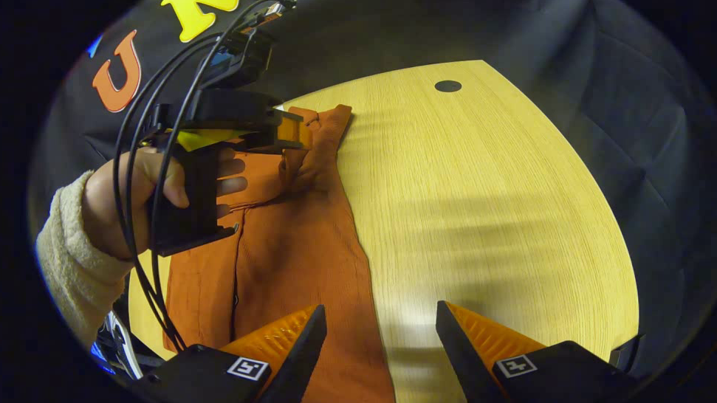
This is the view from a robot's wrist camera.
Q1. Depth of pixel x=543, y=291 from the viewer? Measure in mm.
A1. 169mm from the camera.

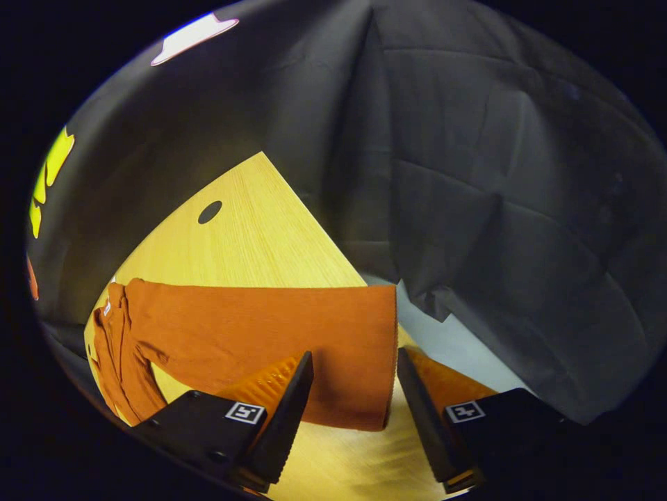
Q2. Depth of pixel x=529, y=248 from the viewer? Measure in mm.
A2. 290mm from the camera.

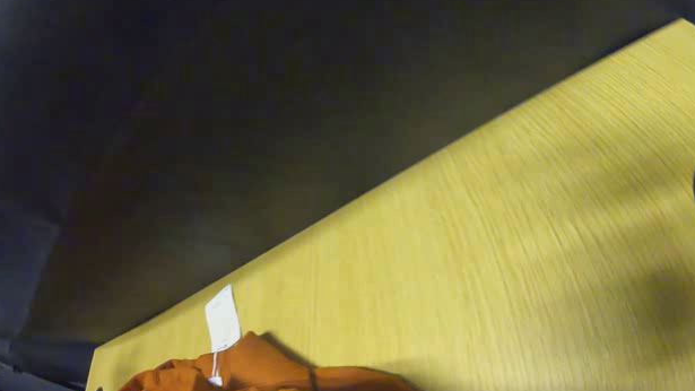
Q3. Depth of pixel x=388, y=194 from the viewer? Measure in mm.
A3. 288mm from the camera.

